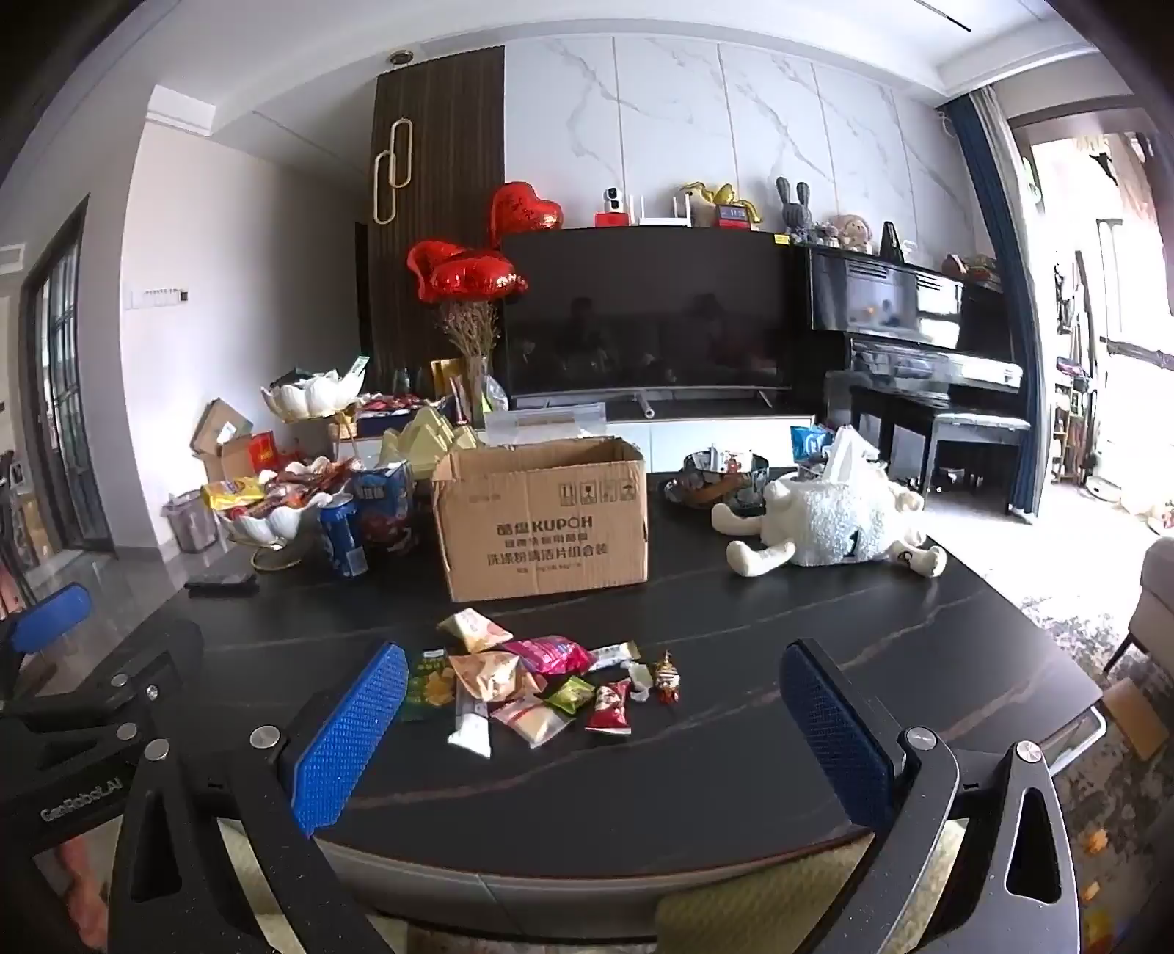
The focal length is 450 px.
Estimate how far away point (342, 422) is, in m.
1.617
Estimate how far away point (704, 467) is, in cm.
73.3
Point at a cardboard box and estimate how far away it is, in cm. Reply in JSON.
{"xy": [532, 518], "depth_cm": 47.6}
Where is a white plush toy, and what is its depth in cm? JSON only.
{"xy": [866, 518], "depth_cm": 51.4}
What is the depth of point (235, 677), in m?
0.355
